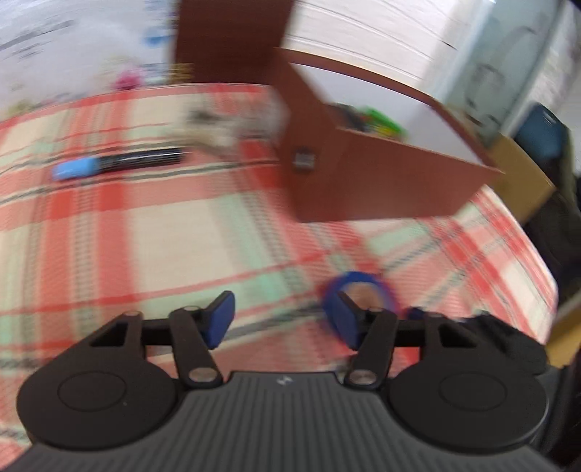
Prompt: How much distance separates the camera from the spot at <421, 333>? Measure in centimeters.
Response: 8.0

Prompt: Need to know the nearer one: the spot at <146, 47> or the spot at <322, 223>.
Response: spot at <322, 223>

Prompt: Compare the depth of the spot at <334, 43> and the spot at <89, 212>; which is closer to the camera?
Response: spot at <89, 212>

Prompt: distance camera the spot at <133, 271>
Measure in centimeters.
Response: 17.1

